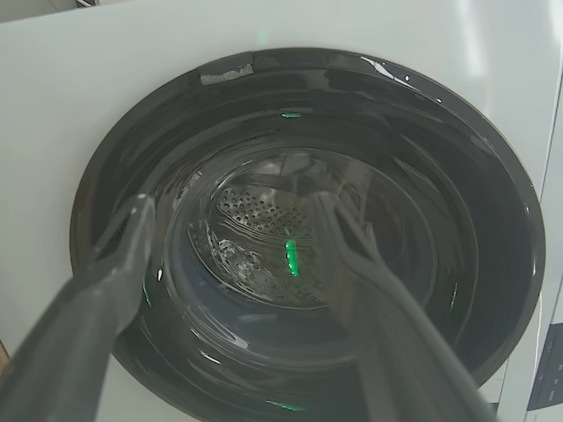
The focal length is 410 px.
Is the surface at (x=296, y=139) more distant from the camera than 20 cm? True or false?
true

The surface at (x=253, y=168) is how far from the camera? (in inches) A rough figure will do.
Close to 17 in.

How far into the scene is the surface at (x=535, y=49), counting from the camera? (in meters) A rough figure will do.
I'd estimate 0.37 m.

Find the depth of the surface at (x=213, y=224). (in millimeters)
The depth is 483 mm.

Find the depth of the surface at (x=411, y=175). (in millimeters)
I'd say 390 mm.

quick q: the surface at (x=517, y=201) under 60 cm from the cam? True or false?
true

